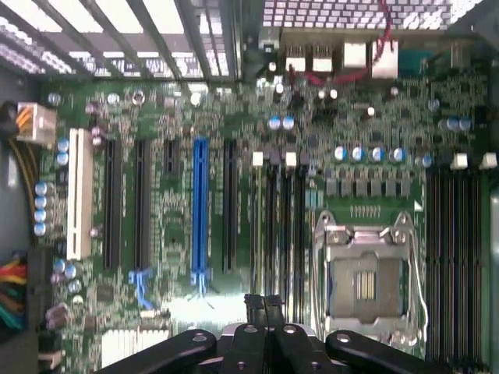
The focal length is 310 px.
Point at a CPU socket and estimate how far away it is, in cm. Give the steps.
Pixel: (366, 283)
Edges: (319, 281), (421, 278)
Size in the image = sqrt((421 - 319)^2 + (281 - 278)^2) = 102 px
Real size: about 7.1 cm
Distance = focal length * real size / size in the image = 310 * 7.1 / 102 = 21.6 cm
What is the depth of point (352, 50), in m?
0.192
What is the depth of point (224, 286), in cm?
21.5
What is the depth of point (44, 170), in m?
0.215
